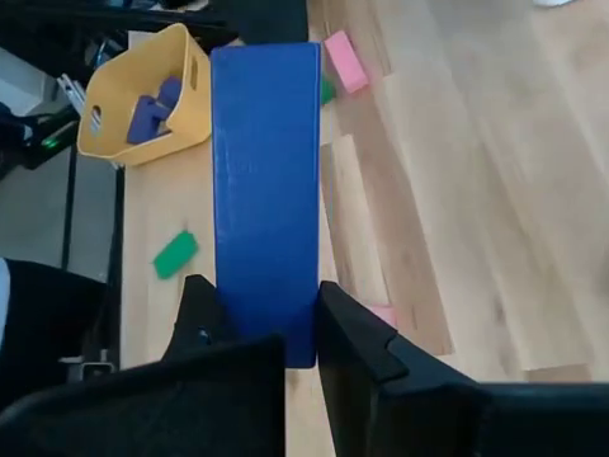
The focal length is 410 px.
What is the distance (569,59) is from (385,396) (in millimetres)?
393

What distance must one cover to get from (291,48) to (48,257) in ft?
8.567

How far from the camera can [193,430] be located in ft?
0.152

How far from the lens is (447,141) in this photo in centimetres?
38.3

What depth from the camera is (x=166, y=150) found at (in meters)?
0.553

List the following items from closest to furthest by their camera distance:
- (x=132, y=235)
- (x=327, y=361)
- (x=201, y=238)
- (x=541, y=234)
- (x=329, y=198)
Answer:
(x=327, y=361) → (x=541, y=234) → (x=329, y=198) → (x=201, y=238) → (x=132, y=235)

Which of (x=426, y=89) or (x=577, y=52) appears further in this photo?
(x=426, y=89)

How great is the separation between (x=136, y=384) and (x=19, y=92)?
11.247 feet

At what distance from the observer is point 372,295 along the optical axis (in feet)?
1.241

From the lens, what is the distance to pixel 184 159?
1.823 ft

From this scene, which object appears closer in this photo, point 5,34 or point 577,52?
point 577,52

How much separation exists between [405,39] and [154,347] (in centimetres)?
45.0

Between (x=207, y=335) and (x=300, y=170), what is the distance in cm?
4.2

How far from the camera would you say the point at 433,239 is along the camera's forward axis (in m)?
0.366

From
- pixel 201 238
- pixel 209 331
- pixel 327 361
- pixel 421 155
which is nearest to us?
pixel 209 331

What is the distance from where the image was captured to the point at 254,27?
12.7 cm

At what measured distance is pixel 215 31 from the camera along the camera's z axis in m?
0.552

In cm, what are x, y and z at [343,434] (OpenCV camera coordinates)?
(0.7, 4.1, 8.1)

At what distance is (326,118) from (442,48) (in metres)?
0.131

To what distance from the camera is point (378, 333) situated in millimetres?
79

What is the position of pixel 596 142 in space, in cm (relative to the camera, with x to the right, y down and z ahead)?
(22.1, -6.5, 32.5)

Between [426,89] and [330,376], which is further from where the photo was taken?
[426,89]

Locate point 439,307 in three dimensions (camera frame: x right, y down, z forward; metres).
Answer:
(0.111, 0.066, 0.348)
